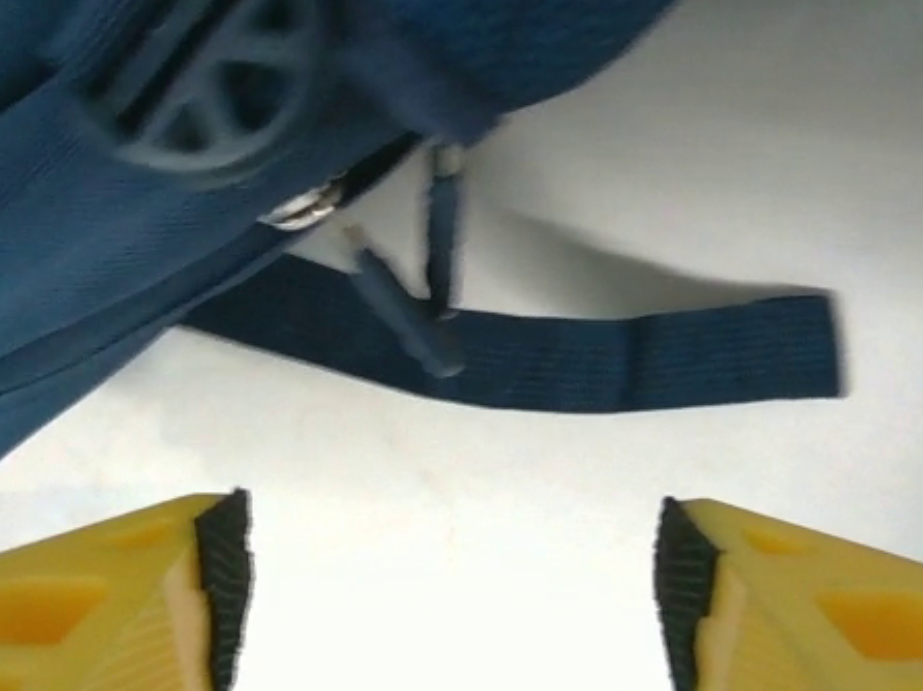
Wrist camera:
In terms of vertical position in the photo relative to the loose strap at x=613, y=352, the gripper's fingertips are further down.
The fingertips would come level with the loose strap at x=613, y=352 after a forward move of 11.2 cm.
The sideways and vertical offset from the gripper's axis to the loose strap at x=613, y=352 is 4.3 cm to the right and 5.1 cm down.
